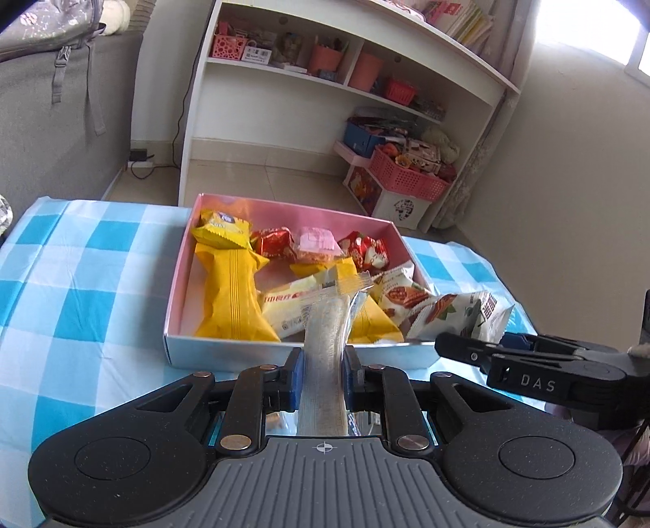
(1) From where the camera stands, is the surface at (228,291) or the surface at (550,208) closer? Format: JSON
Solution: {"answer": "surface at (228,291)"}
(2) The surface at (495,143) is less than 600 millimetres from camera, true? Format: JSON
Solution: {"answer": false}
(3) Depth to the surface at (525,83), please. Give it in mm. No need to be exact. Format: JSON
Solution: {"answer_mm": 750}
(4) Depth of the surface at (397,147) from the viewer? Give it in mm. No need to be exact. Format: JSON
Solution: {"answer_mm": 1026}
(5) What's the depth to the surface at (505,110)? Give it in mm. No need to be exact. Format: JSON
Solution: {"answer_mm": 830}
